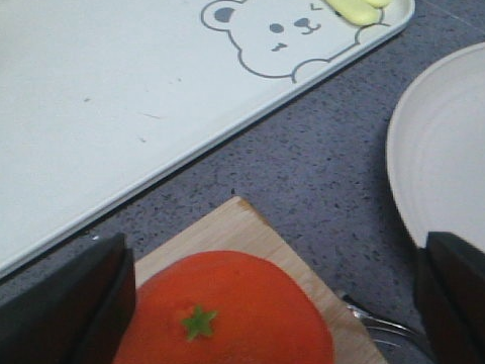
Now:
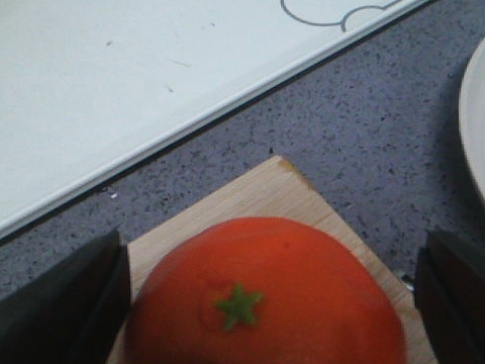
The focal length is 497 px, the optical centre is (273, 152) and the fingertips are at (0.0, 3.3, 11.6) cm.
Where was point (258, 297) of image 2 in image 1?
[214, 315]
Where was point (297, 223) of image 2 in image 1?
[247, 255]
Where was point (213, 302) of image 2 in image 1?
[179, 319]
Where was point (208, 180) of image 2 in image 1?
[178, 220]
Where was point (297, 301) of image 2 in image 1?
[244, 316]
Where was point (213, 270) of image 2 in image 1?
[179, 294]
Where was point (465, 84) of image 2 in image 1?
[391, 128]
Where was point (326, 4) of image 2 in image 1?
[278, 58]
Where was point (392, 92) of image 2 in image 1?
[336, 135]
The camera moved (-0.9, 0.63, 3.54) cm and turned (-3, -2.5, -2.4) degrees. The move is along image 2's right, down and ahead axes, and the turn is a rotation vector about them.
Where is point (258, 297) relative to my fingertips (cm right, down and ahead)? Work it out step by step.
Match in image 1: (214, 315)
Lens distortion: small
With the camera's turn undone = (214, 315) rotated by (3, 2.5, 2.4) degrees = (231, 284)
Disparity in x = 231 - 258 = -27 px
Pixels from centre = 231 - 273 = -42 px
Depth = (focal length * move right - pixels from centre * move ahead) / disparity = (497 * (-0.9) - (-42) * 3.54) / (-27) = (-447.3 - (-148.68)) / (-27) = -298.62 / (-27) = 11.1 cm
Right of the camera = (x - centre x) * depth / focal length = (258 - 273) * 11.1 / 497 = -0.3 cm
Down from the camera = (y - centre y) * depth / focal length = (297 - 152) * 11.1 / 497 = 3.2 cm
Offset = (right, down, depth) - fingertips = (-0.3, 3.2, 11.1) - (0.0, 3.3, 11.6) = (-0.3, -0.1, -0.5) cm
Between the fingers? yes
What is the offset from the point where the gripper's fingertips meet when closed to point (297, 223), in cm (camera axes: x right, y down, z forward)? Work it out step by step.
Match in image 1: (247, 255)
Lens distortion: small
With the camera's turn undone = (247, 255) rotated by (3, 2.5, 2.4) degrees = (265, 227)
Disparity in x = 265 - 297 = -32 px
Pixels from centre = 265 - 273 = -8 px
Depth = (focal length * move right - pixels from centre * move ahead) / disparity = (497 * (-0.9) - (-8) * 3.54) / (-32) = (-447.3 - (-28.32)) / (-32) = -418.98 / (-32) = 13.1 cm
Right of the camera = (x - centre x) * depth / focal length = (297 - 273) * 13.1 / 497 = 0.6 cm
Down from the camera = (y - centre y) * depth / focal length = (223 - 152) * 13.1 / 497 = 1.9 cm
Offset = (right, down, depth) - fingertips = (0.6, 1.9, 13.1) - (0.0, 3.3, 11.6) = (0.6, -1.4, 1.5) cm
Between the fingers? no
